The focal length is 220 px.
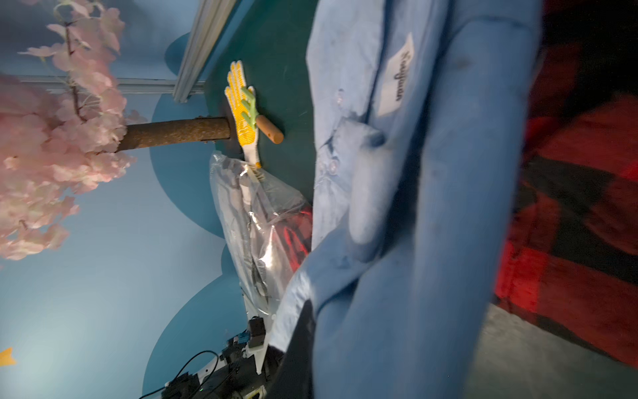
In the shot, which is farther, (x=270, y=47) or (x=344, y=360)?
(x=270, y=47)

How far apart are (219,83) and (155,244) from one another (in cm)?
58.0

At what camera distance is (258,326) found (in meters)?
0.399

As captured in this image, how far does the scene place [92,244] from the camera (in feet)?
2.322

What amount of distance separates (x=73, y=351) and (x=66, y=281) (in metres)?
0.216

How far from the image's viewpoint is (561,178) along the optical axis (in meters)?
0.130

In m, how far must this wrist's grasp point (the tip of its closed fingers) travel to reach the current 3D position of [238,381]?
0.429

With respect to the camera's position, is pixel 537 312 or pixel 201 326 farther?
pixel 201 326

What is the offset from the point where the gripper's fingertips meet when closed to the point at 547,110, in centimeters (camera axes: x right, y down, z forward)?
(13.5, -9.6, 3.6)

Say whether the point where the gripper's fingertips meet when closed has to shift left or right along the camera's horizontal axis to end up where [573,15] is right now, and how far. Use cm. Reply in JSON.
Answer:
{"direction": "right", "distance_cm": 13.1}

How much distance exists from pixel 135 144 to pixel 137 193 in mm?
331

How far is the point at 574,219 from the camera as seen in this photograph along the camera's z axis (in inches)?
5.09

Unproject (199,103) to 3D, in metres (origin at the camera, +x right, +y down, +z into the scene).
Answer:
(-0.445, -0.316, 0.842)

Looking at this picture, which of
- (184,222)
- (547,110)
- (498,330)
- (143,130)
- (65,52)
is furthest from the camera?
(184,222)

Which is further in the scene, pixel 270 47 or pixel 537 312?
pixel 270 47

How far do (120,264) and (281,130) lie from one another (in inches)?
30.24

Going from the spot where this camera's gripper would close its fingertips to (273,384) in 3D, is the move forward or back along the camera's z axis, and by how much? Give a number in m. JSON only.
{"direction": "back", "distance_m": 0.037}

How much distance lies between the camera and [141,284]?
2.601 ft

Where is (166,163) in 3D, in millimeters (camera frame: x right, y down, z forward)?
(-545, -102, 806)

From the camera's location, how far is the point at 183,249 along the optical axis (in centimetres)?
86.1

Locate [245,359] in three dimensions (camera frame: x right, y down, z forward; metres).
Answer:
(-0.134, 0.290, 0.417)

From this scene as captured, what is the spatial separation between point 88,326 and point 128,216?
0.343 metres

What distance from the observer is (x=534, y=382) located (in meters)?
0.174

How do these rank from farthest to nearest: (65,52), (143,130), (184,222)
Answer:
(184,222) → (143,130) → (65,52)

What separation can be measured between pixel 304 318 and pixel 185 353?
1.124 m

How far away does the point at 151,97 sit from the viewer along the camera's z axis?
770mm

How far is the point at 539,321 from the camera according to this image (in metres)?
0.143
